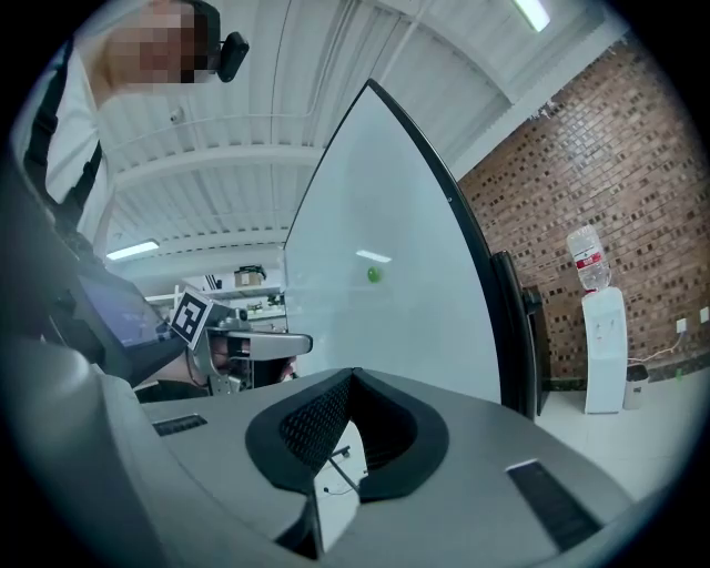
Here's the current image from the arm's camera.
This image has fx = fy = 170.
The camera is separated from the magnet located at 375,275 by 393 mm.
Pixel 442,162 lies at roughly 228 mm from the camera.
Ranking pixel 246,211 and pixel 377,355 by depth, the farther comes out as pixel 246,211.
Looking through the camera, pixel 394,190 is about 328 mm away.
